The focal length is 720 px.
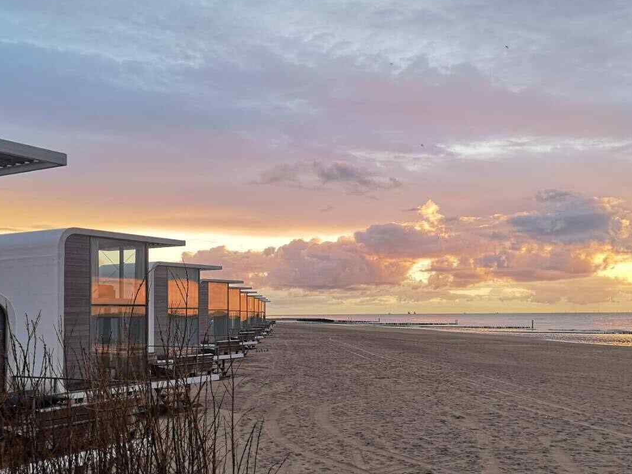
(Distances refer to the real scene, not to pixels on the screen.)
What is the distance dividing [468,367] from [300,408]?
33.9 ft

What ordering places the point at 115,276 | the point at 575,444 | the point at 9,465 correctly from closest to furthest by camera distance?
the point at 9,465, the point at 575,444, the point at 115,276

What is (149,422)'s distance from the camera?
2.82 metres

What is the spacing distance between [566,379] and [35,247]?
41.0ft

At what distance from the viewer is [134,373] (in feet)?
9.68

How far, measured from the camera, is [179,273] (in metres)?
20.4

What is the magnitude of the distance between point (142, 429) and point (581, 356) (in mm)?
26331

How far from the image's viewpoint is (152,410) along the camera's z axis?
9.47 feet

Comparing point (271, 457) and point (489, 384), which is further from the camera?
point (489, 384)

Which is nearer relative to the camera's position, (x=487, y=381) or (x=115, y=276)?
(x=115, y=276)

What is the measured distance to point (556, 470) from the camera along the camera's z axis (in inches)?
292

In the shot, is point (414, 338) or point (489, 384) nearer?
point (489, 384)

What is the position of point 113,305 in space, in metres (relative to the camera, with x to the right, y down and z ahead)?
(-3.54, 1.21, 12.67)

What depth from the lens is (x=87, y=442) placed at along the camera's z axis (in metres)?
3.00

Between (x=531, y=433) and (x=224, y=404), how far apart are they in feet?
16.7

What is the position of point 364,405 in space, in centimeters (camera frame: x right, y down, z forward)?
(83, 291, 1231)

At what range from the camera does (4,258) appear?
12.2m

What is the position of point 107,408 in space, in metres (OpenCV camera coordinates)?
(-0.85, 0.70, 2.93)

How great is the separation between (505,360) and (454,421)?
1439 centimetres

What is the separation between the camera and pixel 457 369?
65.6 feet

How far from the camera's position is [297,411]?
1145 centimetres

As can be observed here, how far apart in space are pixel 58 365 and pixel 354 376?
34.5ft

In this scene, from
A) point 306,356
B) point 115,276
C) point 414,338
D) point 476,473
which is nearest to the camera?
point 476,473
